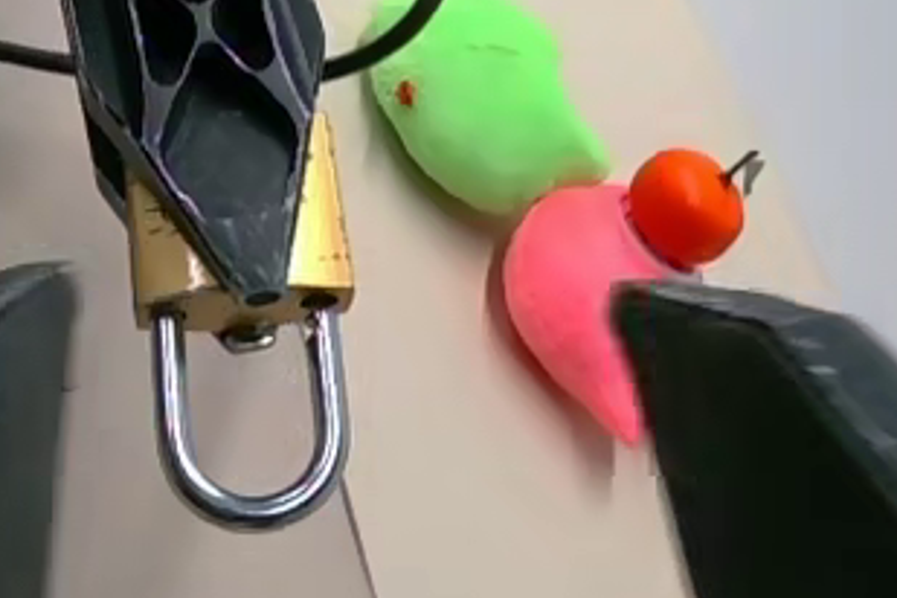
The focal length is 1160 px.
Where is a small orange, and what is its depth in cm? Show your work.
Position in the image: (689, 201)
Opposite edges: (644, 162), (730, 248)
Apparent span = sqrt((730 - 644)^2 + (248 - 162)^2) = 122 px
Actual span ≈ 4.2 cm
Depth = focal length * actual span / apparent span = 1160 * 4.2 / 122 = 39.9 cm
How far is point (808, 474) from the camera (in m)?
0.07
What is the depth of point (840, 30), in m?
0.65
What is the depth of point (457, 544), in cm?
36.9
